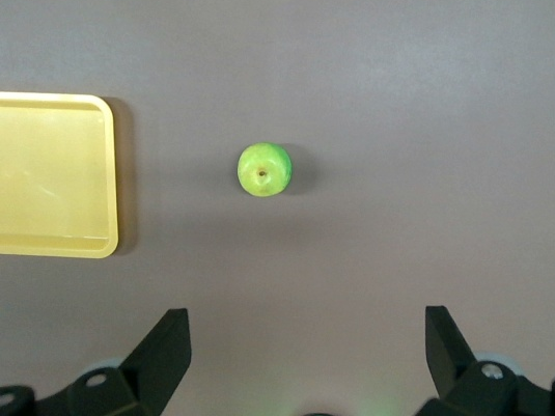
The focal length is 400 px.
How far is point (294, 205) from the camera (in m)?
0.657
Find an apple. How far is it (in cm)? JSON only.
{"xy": [265, 169], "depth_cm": 58.1}
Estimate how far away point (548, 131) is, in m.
0.620
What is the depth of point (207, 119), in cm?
64.1
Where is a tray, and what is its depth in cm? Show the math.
Pixel: (52, 172)
Endpoints: (60, 94), (60, 256)
Size in pixels = 256 − 94 = 162 px
Physical size ≈ 26.3 cm
Distance from the camera = focal length × physical size / size in pixels = 400 × 26.3 / 162 = 64.9 cm
